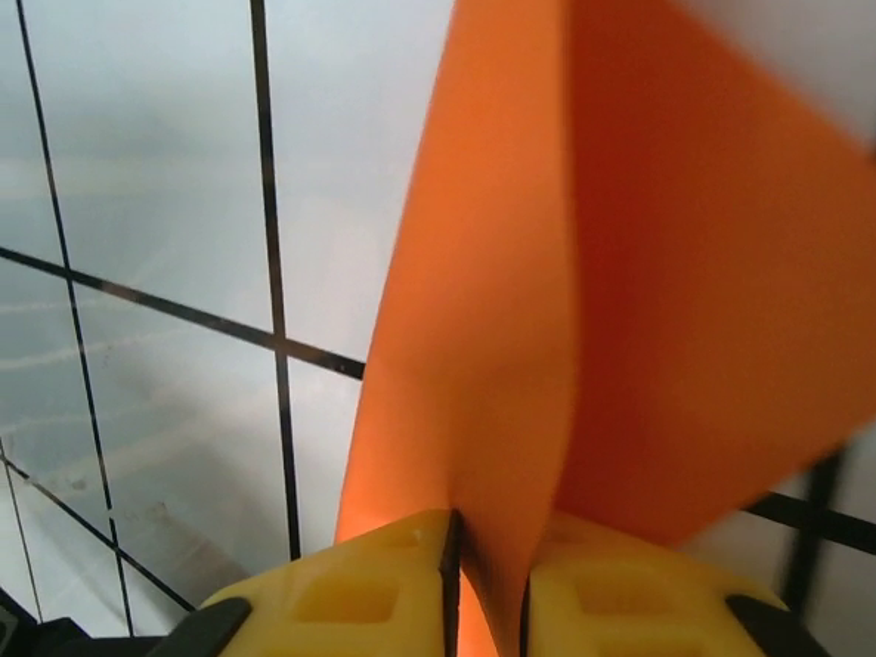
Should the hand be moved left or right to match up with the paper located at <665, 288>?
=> right
